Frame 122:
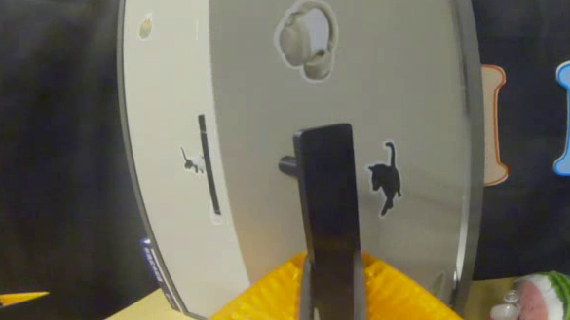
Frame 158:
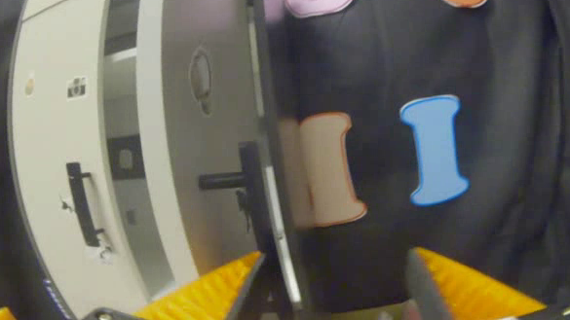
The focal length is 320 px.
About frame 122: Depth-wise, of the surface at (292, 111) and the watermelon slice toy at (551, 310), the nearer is the surface at (292, 111).
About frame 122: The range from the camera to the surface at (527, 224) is 504mm.
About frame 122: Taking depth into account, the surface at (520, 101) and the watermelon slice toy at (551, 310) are 451mm apart.
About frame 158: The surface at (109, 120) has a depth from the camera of 406mm.
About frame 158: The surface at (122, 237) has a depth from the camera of 396mm.
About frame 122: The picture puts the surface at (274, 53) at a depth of 139mm.
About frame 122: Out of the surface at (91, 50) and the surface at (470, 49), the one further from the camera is the surface at (91, 50).
